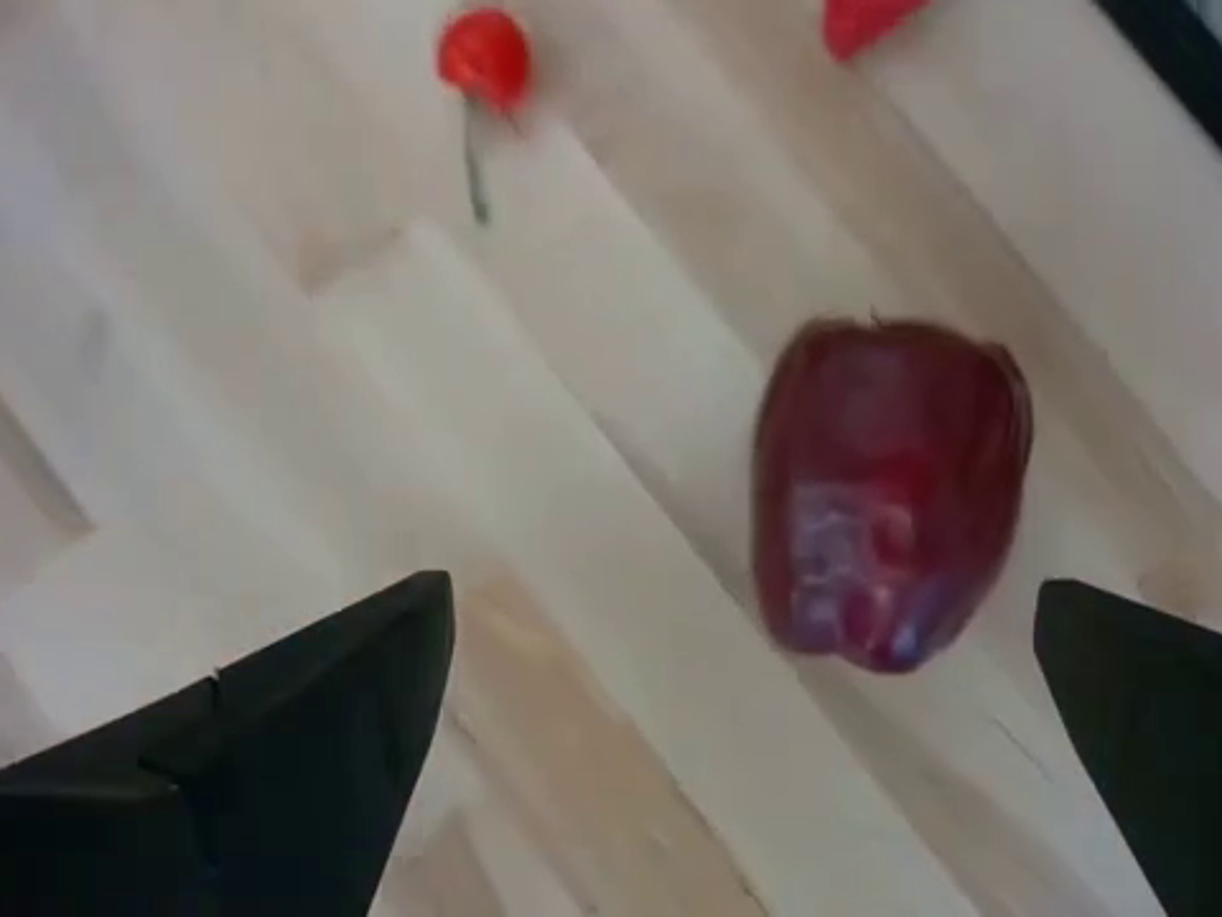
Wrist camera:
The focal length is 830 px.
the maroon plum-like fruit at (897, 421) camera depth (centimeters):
17
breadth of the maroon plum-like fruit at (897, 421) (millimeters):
58
